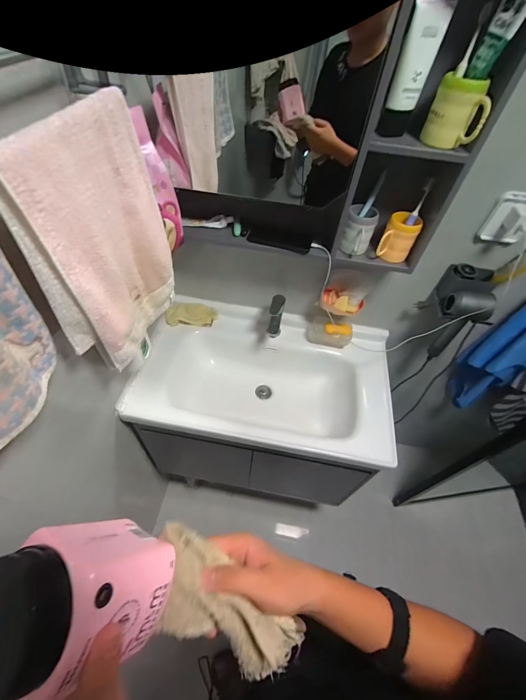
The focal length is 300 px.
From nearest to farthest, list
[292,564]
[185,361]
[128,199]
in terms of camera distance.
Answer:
[292,564] → [128,199] → [185,361]

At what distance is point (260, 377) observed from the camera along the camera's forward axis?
1139 mm

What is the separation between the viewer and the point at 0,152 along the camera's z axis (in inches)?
13.25

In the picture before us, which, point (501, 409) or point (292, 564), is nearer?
point (292, 564)

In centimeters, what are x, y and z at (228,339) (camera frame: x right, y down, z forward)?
(-12.9, -3.1, 112.6)

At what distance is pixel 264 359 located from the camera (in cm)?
113.8

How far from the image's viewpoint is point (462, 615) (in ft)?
4.20

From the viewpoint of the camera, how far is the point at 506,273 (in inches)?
33.37

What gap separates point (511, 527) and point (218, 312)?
1757mm

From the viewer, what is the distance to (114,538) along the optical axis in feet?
0.76

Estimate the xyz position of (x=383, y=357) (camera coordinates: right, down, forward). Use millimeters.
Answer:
(417, 33, 1057)

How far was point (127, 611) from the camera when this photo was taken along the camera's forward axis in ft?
0.64

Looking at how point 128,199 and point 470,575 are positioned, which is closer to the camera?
point 128,199

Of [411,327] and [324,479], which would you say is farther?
[324,479]

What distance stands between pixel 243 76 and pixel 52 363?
6.325 ft

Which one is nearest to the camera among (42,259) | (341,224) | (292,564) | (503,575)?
(292,564)

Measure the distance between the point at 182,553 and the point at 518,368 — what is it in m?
1.25

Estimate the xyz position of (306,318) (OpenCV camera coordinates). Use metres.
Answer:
(0.155, -0.106, 1.102)

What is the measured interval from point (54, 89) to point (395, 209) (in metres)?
0.71

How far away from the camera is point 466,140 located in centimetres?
59.6

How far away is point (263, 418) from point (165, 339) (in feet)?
1.50

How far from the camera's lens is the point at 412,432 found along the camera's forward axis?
140.8cm

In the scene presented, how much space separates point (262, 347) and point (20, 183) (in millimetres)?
851
